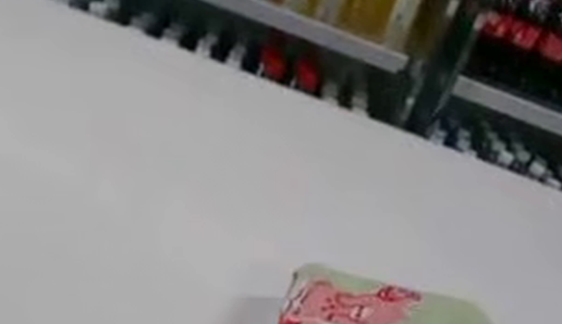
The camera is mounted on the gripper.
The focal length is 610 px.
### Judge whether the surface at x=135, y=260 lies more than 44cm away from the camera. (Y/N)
N

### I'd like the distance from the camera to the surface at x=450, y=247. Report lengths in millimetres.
425mm

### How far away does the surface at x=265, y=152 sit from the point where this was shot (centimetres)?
45.5cm

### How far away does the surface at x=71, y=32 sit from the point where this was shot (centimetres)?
52.9cm

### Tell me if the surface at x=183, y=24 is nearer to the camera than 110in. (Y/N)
Y

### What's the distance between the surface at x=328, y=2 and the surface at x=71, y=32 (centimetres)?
80.9cm

